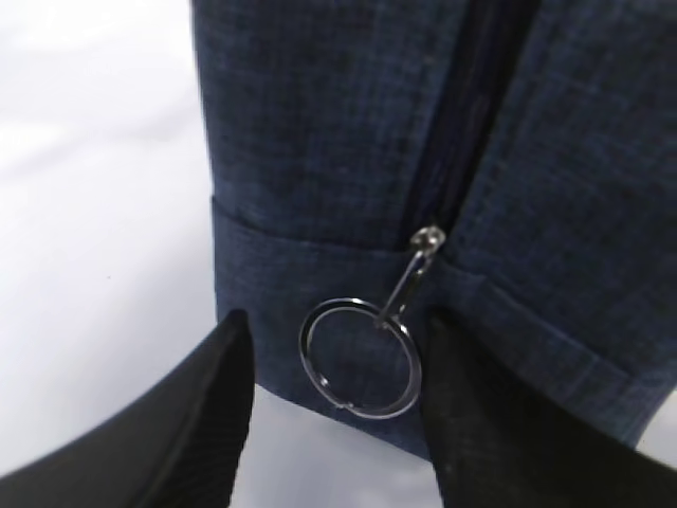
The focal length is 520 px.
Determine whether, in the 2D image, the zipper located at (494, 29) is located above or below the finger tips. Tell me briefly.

In the 2D image, the zipper located at (494, 29) is above the finger tips.

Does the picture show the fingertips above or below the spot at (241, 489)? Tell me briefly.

The fingertips appear above the spot at (241, 489) in the picture.

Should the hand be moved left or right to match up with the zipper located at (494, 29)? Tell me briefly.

Right for the zipper located at (494, 29).

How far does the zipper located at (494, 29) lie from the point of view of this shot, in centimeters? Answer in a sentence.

That's 7.6 cm.

